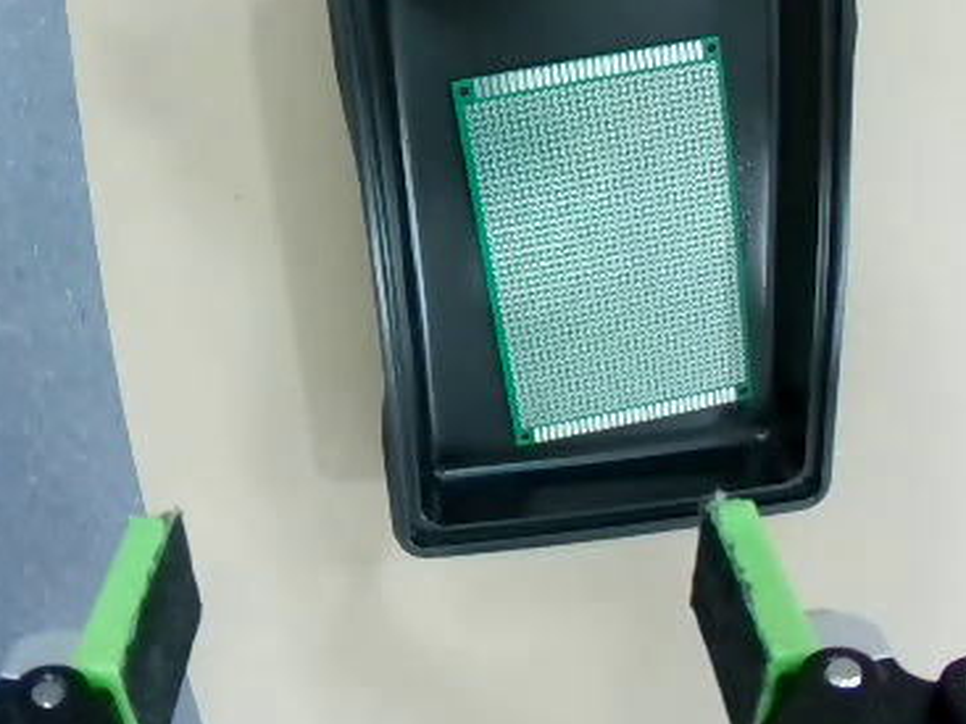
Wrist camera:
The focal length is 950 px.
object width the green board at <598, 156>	7.9 centimetres
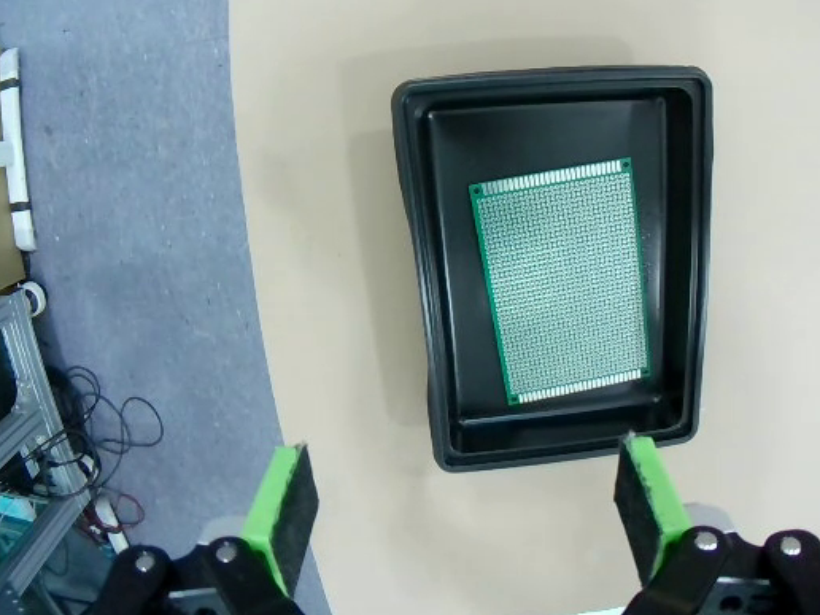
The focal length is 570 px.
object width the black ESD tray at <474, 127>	13.3 centimetres
